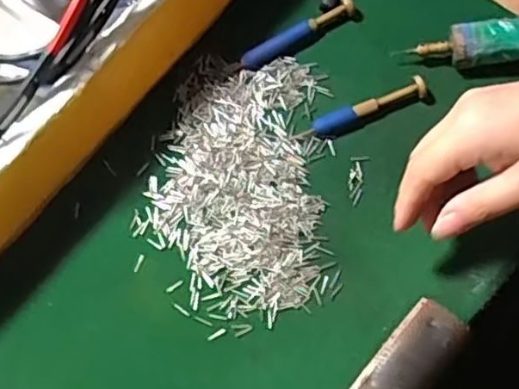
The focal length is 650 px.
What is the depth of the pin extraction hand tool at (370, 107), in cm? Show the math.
Opposite edges: (310, 133), (428, 86)
Real size parallel to the image plane: about 8.4 cm
Size in pixels = sqrt((428 - 310)^2 + (133 - 86)^2) = 127 px
Depth = focal length * real size / size in pixels = 650 * 8.4 / 127 = 43.0 cm
